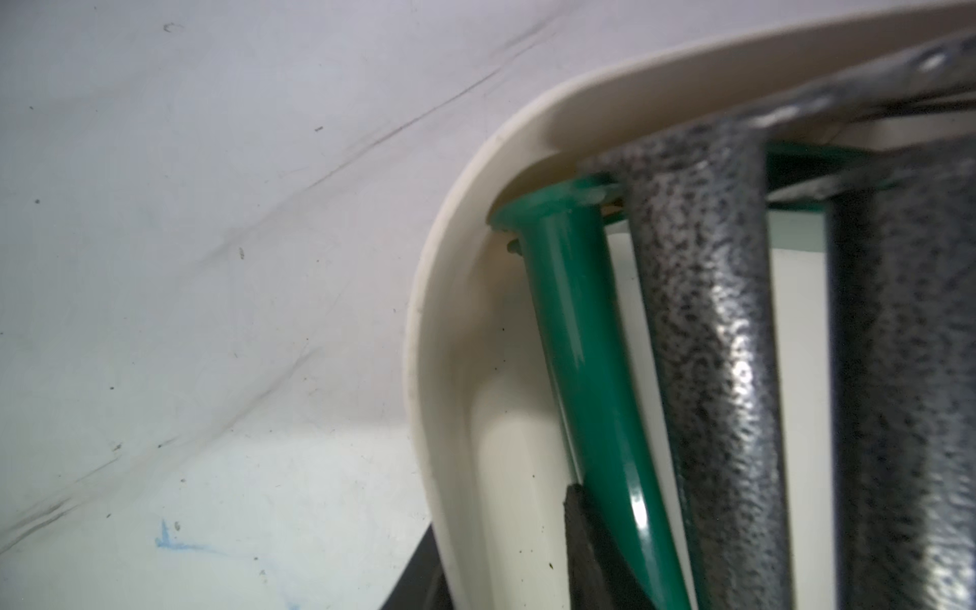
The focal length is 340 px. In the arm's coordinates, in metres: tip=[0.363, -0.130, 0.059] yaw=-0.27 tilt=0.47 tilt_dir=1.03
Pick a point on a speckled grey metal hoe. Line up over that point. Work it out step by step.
Speckled grey metal hoe: pixel (689, 172)
Where the gripper would land: (488, 438)
Offset right in the image: about 0.028 m
Offset up in the image: about 0.073 m
Image right, in the arm's axes = (cos(yaw), sin(yaw)) = (cos(-0.27), sin(-0.27)) = (0.964, -0.267)
Image up, in the arm's axes = (-sin(yaw), cos(yaw)) = (0.267, 0.964)
Move = offset right * image right + offset up * image up = 0.028 * (0.964, -0.267) + 0.073 * (0.267, 0.964) = (0.046, 0.063) m
New position = tip + move = (0.363, -0.130) + (0.046, 0.063) = (0.409, -0.067) m
Length of the move = sqrt(0.046^2 + 0.063^2) = 0.078 m
Already lined up (within 0.02 m)? 0.078 >= 0.02, so no
